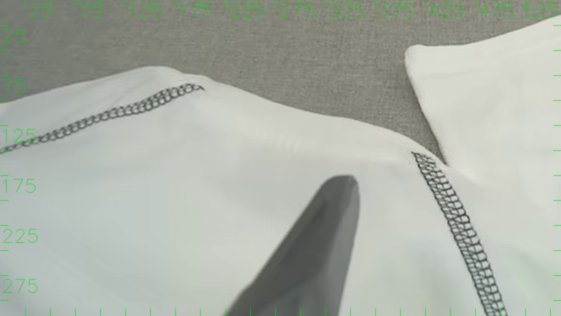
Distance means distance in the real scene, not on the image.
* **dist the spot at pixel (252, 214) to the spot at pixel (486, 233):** 8.4 cm
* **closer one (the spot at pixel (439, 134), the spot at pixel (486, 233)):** the spot at pixel (486, 233)
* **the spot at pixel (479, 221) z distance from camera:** 18.1 cm
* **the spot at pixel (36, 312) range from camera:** 19.9 cm
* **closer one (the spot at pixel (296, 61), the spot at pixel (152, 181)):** the spot at pixel (152, 181)
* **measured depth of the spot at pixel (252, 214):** 20.5 cm
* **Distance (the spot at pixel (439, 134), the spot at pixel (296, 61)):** 8.2 cm
